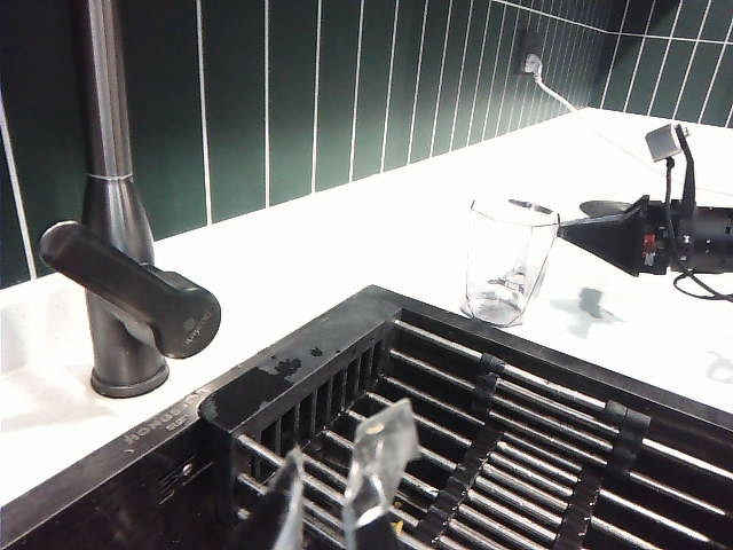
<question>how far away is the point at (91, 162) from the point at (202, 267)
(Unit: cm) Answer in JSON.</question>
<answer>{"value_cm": 18.6}</answer>
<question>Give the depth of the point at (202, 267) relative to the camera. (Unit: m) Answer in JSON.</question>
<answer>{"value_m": 0.467}</answer>
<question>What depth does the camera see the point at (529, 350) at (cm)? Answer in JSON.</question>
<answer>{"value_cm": 43.5}</answer>
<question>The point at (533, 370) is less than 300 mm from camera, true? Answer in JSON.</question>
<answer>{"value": false}</answer>
